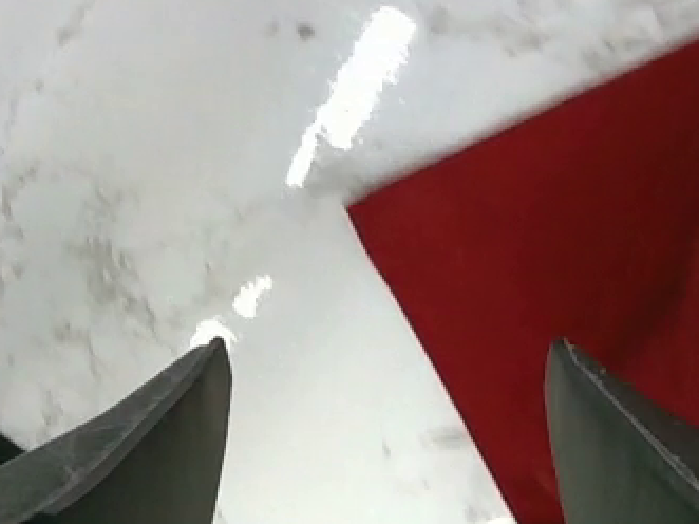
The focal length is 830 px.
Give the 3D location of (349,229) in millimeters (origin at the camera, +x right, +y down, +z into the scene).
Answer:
(0, -11, 266)

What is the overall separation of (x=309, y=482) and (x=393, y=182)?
10.8 centimetres

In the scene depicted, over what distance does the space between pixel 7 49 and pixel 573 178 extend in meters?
0.192

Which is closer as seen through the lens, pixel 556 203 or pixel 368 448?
pixel 556 203

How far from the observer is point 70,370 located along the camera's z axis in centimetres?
30.0

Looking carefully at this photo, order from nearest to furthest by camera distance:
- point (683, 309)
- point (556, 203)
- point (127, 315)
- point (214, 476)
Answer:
point (214, 476), point (683, 309), point (556, 203), point (127, 315)

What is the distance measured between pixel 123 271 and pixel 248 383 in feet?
0.189

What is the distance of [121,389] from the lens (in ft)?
0.973

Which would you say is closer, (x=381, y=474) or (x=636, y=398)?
(x=636, y=398)

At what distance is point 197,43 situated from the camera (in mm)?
267

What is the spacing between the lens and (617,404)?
0.355ft

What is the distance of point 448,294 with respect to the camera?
0.858ft

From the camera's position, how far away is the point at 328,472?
11.18 inches

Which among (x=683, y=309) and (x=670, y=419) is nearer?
(x=670, y=419)

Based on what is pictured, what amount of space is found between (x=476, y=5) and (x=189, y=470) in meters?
0.174

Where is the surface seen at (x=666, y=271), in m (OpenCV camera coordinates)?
(0.095, 0.003, 0.242)

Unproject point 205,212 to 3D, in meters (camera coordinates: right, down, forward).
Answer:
(-0.047, -0.017, 0.277)

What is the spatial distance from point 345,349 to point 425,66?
9.5 cm

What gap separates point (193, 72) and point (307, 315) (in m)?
0.087

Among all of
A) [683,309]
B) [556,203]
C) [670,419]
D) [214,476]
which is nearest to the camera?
[670,419]

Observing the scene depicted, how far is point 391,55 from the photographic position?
0.831 ft

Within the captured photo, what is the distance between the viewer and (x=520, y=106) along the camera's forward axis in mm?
247

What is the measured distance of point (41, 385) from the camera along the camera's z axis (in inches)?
11.97
